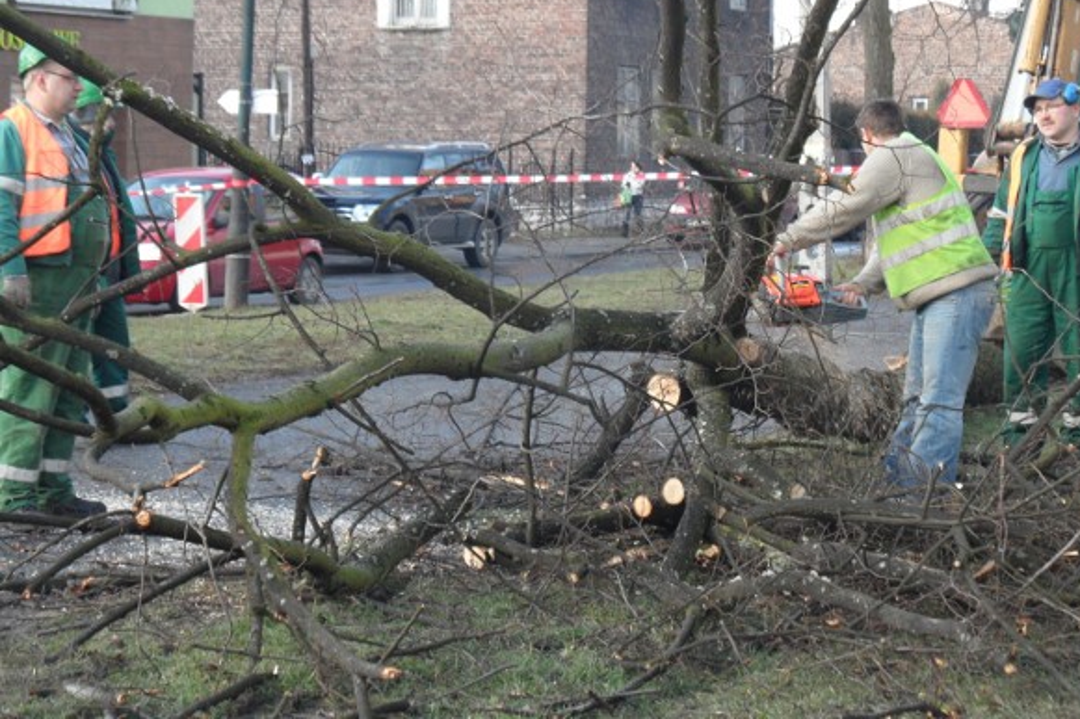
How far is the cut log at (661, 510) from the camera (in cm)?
609.4
